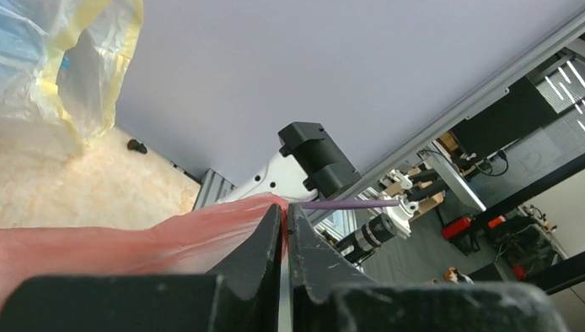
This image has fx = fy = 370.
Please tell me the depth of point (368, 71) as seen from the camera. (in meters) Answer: 0.777 m
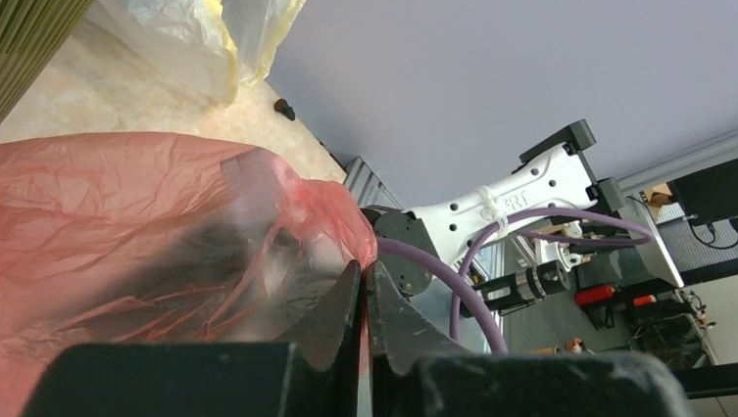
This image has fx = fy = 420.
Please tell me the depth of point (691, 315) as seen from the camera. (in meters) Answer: 5.104 m
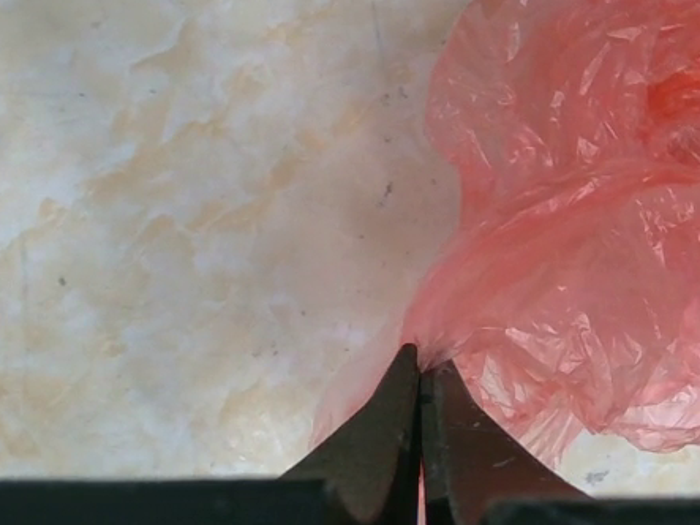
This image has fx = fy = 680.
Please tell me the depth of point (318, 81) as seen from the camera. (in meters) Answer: 0.265 m
